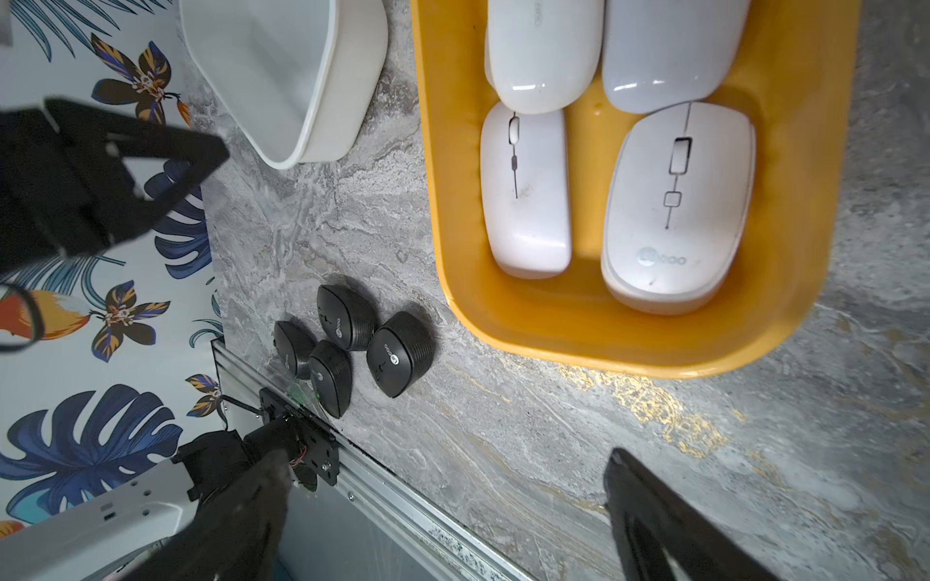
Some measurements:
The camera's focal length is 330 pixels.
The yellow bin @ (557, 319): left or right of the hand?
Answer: Right
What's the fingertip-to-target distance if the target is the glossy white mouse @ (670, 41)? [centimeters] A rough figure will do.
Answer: Approx. 20 centimeters
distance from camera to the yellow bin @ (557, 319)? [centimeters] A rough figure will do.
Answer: Approx. 20 centimeters
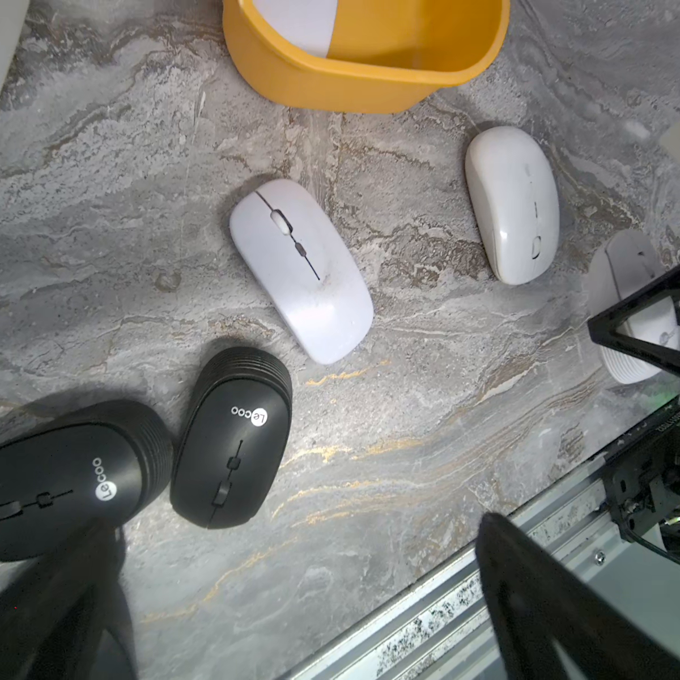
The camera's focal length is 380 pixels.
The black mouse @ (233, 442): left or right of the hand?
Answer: Left
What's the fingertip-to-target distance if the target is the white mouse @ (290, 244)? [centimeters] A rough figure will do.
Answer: Approx. 16 centimeters
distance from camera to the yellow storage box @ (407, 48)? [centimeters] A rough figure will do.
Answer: Approx. 27 centimeters
